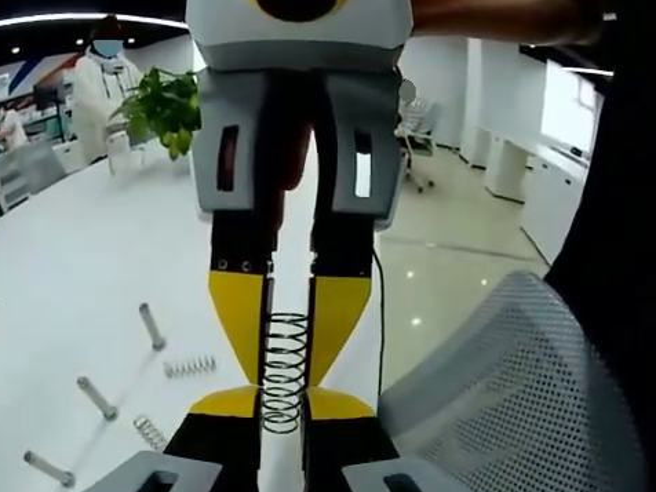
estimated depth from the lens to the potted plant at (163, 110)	61.6cm.
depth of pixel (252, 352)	10.1cm.
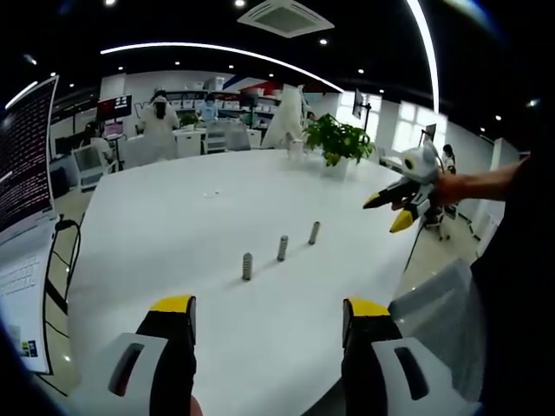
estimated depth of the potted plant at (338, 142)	82.0cm.
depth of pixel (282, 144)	159.6cm.
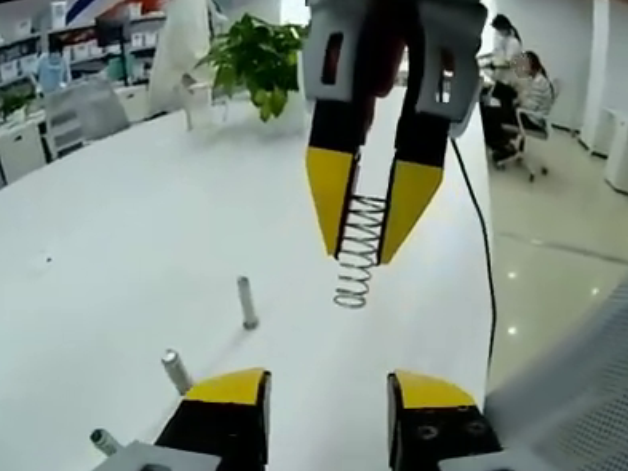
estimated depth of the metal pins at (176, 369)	22.8cm.
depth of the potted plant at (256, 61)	72.2cm.
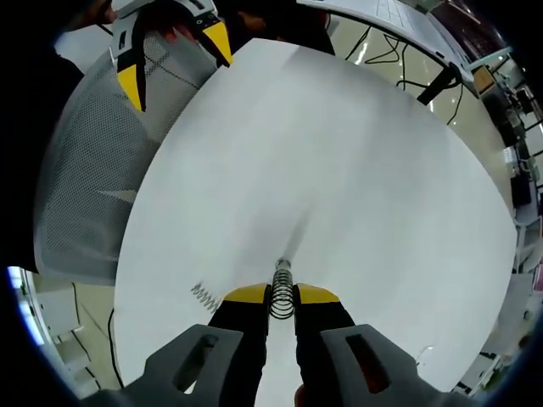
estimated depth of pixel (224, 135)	21.9cm.
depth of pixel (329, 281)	19.4cm.
